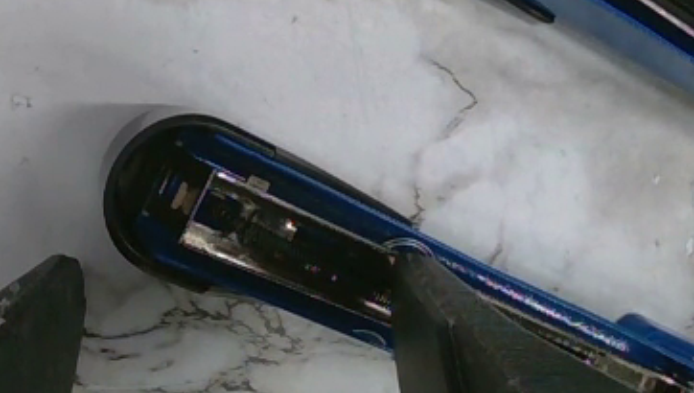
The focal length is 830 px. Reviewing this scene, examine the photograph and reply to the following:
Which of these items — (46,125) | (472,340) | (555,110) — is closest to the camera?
(472,340)

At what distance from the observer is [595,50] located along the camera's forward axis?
19.2cm

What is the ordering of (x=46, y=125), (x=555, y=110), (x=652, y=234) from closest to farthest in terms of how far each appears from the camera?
(x=46, y=125), (x=555, y=110), (x=652, y=234)

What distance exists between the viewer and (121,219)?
0.460ft

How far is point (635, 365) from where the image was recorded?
192 mm

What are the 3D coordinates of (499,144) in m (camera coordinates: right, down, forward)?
(0.033, -0.012, 0.187)

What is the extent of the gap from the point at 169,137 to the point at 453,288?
0.054m

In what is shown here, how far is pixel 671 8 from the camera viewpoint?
16.7 cm

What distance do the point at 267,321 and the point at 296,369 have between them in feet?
0.045

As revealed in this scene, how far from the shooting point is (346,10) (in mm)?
163

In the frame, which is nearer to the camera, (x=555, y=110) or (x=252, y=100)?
(x=252, y=100)

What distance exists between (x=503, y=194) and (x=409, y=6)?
0.049m

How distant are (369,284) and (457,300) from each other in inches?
1.57

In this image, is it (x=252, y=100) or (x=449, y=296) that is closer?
(x=449, y=296)

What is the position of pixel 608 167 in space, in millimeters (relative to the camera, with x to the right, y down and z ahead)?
(62, -7, 202)

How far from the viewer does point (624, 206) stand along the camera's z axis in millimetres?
207

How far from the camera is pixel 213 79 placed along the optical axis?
6.09 inches

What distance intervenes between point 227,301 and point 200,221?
0.101 feet

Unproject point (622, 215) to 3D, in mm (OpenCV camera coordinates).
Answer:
(66, 5, 207)

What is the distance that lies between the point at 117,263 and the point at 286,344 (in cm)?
4.1

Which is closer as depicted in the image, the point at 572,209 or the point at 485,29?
the point at 485,29

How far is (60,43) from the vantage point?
0.141 meters

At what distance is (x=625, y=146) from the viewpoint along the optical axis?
0.203 metres
